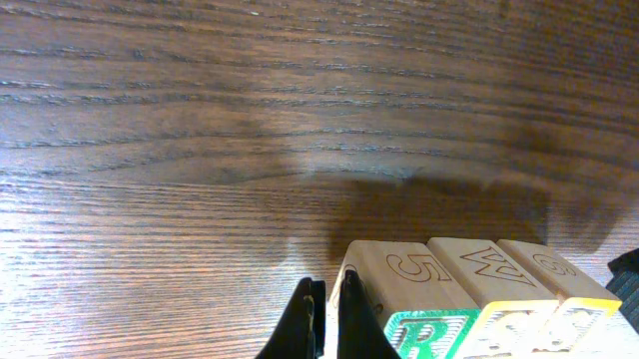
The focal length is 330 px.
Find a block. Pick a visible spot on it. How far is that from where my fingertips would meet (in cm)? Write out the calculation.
Where the fingertips would meet: at (316, 295), depth ≈ 9.5 cm
Block: at (426, 312), depth ≈ 8.5 cm
Forward = object depth - fingertip depth = 8.5 - 9.5 = -1.0 cm
Right of the fingertips ≈ 2.9 cm
Down from the fingertips ≈ 0.1 cm
Total distance = √(forward² + right² + down²) = √((-1.0)² + 2.9² + 0.1²) = 3.1 cm
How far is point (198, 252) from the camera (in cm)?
9.5
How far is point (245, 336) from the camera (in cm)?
11.6
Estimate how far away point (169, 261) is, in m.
0.094
